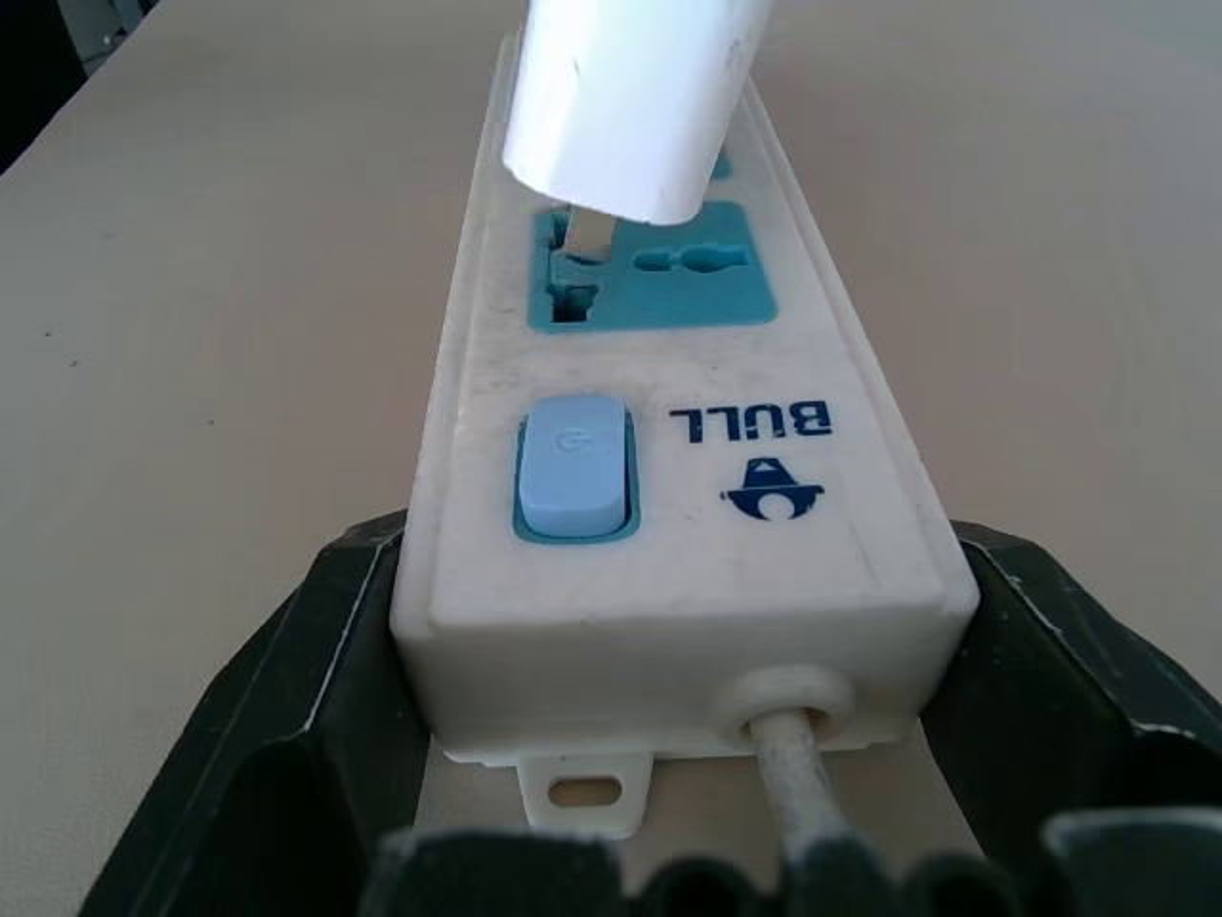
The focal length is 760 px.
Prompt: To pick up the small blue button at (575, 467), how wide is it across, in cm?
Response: 1.1 cm.

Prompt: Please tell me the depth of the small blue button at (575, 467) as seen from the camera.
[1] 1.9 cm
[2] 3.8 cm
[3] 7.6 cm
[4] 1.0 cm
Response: 3

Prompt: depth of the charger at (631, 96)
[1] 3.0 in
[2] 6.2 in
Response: 1

